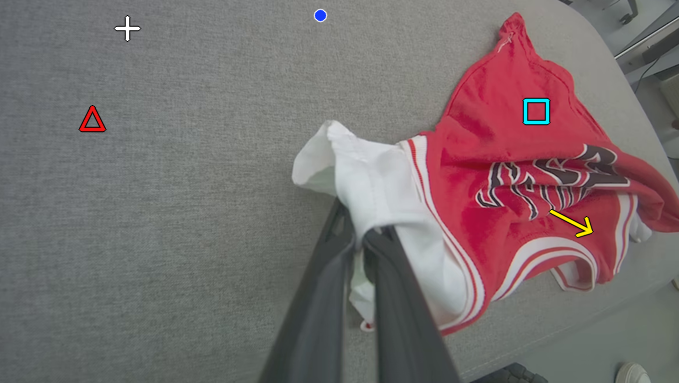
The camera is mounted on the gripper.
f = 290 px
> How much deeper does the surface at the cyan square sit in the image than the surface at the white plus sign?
11.8 cm
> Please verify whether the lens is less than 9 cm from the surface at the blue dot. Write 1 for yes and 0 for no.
0
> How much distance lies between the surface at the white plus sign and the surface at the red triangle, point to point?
6.4 cm
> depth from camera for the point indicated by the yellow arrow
25.4 cm
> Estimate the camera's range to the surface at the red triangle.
15.3 cm
